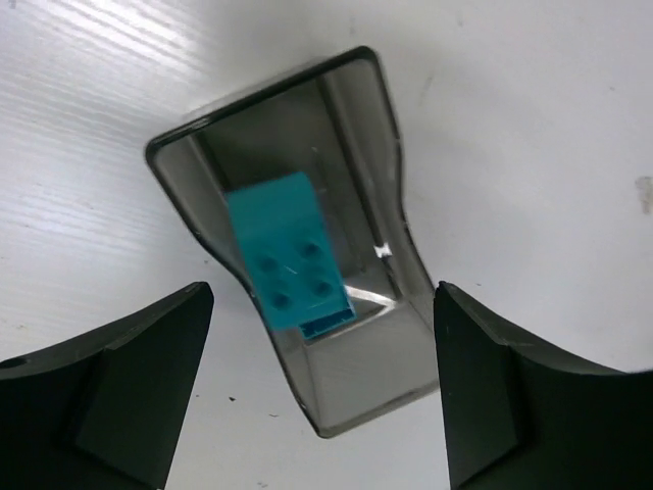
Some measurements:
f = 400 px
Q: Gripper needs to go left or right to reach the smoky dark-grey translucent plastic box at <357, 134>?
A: right
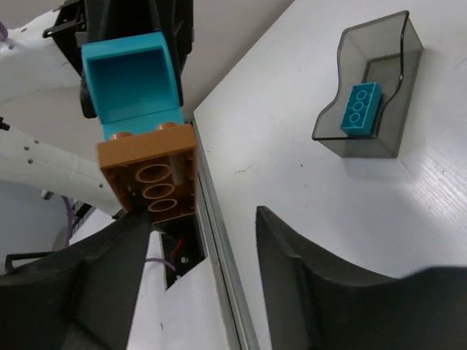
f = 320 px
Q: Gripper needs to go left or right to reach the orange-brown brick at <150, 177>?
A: left
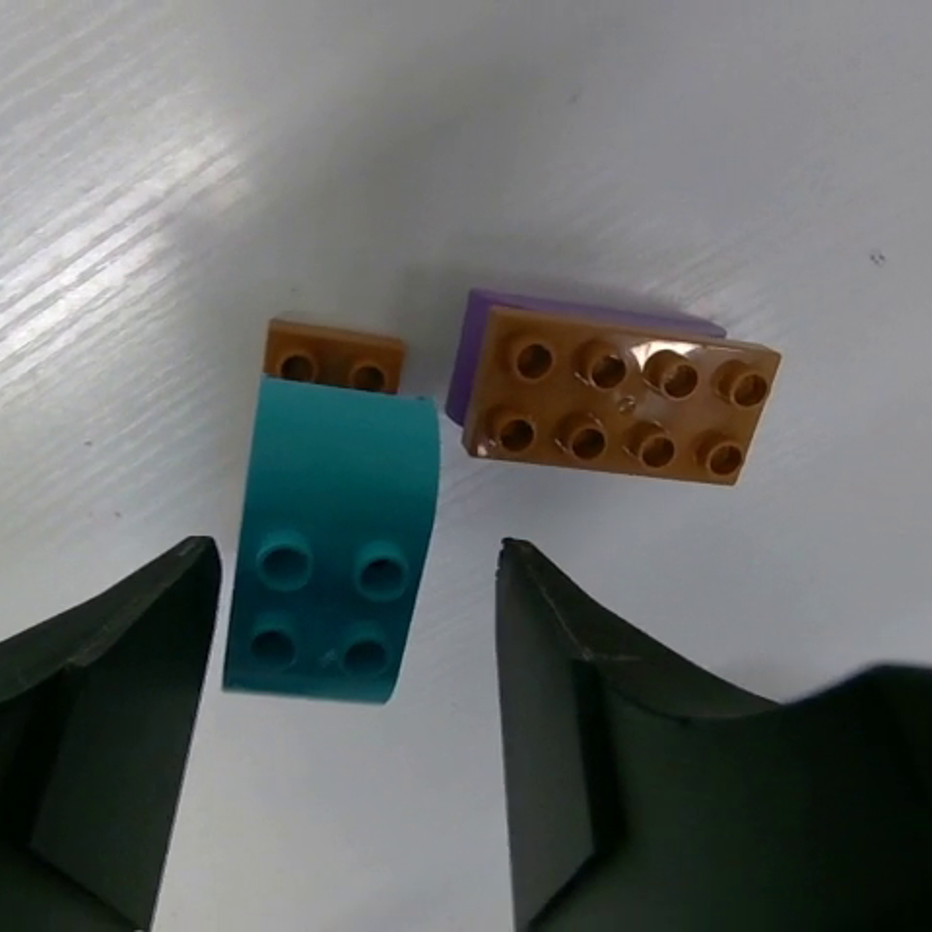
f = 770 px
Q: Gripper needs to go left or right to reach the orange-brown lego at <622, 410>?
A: right
